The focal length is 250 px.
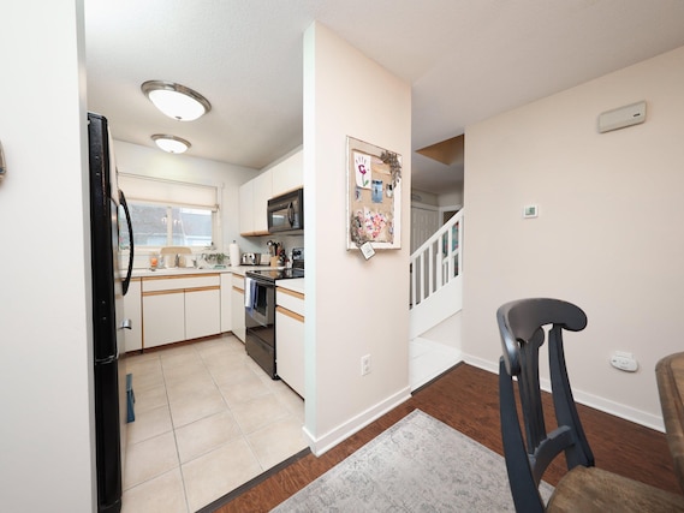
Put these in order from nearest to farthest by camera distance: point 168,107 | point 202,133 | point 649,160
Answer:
1. point 649,160
2. point 168,107
3. point 202,133

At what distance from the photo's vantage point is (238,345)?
2.97 m

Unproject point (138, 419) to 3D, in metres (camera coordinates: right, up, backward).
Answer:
(-1.37, -1.11, -1.70)

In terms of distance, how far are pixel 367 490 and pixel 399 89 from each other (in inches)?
95.0

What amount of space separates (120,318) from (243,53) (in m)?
1.72

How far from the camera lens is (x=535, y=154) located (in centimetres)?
201

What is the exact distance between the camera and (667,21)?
1.29 meters

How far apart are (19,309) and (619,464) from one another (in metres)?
2.65

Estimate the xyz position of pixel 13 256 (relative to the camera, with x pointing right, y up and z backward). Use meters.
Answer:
(-0.92, 0.00, -0.71)

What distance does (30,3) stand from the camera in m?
0.70

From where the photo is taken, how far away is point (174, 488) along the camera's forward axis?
1.22 m

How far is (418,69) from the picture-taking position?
168 centimetres

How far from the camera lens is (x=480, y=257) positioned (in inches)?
93.5

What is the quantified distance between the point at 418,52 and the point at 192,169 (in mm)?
3106

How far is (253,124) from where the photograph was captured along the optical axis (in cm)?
249

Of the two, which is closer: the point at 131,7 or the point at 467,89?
the point at 131,7

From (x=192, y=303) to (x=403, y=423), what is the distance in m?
2.60

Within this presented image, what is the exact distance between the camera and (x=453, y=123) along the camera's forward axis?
95.1 inches

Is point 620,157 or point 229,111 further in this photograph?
point 229,111

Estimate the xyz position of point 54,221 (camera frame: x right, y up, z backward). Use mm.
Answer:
(-851, 102, -752)

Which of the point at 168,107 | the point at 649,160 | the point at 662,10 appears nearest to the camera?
the point at 662,10

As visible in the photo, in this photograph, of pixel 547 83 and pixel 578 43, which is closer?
pixel 578 43

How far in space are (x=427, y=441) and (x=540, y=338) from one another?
3.76ft
